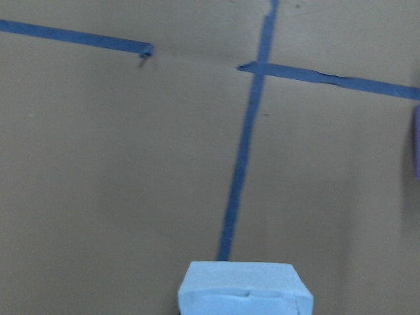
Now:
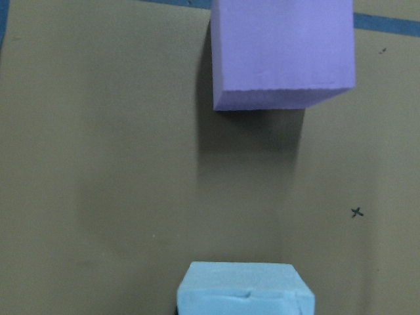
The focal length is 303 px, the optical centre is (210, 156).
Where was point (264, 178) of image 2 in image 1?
out of view
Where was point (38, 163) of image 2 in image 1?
[257, 206]
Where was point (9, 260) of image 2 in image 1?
hidden
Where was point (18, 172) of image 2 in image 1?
[242, 212]
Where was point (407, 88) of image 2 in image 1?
out of view
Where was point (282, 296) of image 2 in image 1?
moved
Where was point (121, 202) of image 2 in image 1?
[319, 241]
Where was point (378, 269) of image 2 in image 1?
out of view
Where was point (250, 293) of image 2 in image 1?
moved
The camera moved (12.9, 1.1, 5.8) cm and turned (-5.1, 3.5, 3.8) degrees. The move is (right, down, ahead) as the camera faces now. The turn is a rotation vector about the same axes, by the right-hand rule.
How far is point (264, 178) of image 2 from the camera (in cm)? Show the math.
In image 1: out of view, so can't triangulate
Depth by eye ~ 19.4 cm
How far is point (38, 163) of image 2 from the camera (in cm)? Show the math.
In image 1: (257, 206)
Lens distortion: small
Without the rotation = (257, 206) rotated by (5.1, -3.5, -3.8) degrees = (240, 176)
Parallax in x = 240 - 38 = 202 px
Pixels from centre = 240 - 210 = 30 px
Depth = (focal length * move right - pixels from centre * move ahead) / parallax = (303 * 12.9 - 30 * 5.8) / 202 = (3908.7 - 174) / 202 = 3734.7 / 202 = 18.5 cm
